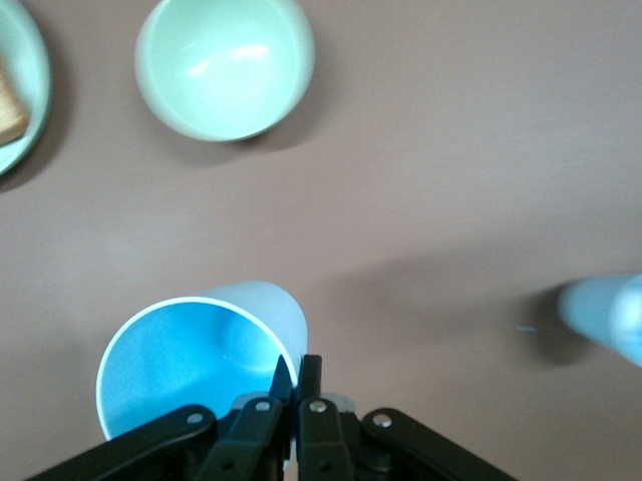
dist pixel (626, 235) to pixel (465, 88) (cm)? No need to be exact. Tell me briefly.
Around 21 cm.
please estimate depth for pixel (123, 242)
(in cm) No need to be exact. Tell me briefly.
Pixel (123, 242) sits about 37 cm away.
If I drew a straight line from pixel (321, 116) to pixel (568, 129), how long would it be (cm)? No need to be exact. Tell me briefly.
Best guess: 24 cm.
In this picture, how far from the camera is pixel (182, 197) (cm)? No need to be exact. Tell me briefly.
Pixel (182, 197) sits about 37 cm away.
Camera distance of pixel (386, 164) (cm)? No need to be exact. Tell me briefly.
I'd estimate 37 cm.
